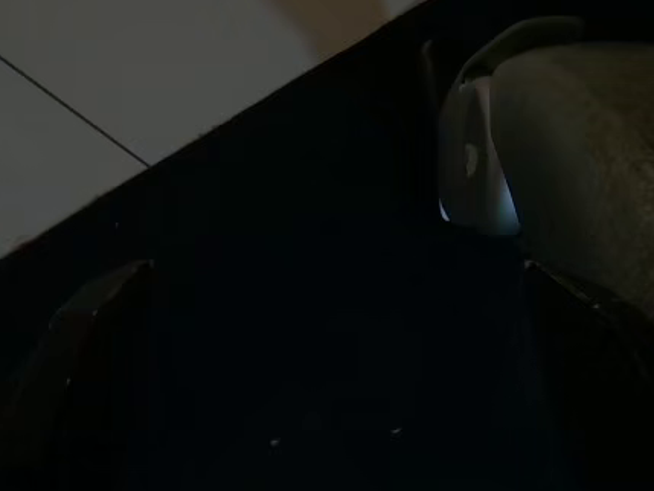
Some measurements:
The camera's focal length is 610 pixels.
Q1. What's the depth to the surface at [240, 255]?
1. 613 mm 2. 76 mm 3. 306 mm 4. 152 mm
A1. 1.

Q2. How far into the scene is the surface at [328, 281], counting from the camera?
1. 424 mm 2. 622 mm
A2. 2.

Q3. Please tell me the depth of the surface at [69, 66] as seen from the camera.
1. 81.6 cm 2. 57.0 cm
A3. 2.

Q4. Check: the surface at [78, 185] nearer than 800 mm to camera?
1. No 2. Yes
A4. 2.

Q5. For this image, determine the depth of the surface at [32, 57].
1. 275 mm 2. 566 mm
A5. 2.

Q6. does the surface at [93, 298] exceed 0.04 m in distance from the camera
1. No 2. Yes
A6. 2.

